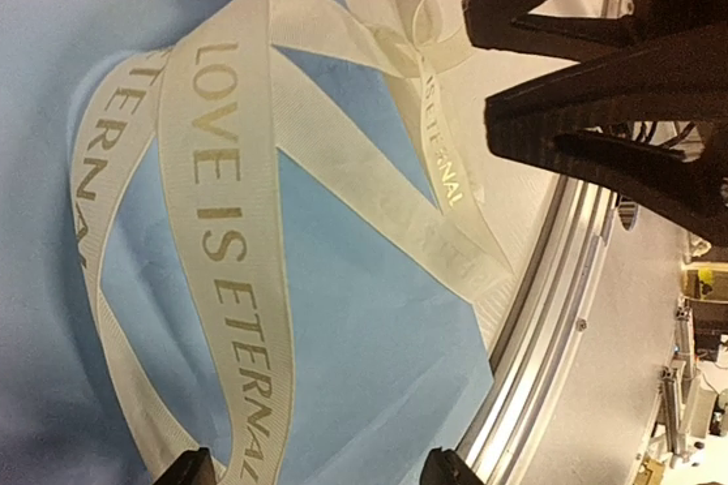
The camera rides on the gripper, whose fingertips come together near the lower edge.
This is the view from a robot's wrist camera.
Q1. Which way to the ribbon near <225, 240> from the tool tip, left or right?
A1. left

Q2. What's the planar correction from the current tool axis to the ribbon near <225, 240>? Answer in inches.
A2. 0.8in left / 2.0in up

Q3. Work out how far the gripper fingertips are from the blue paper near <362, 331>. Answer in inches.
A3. 3.0in

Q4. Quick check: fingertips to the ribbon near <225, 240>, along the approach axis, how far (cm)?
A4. 1.8cm

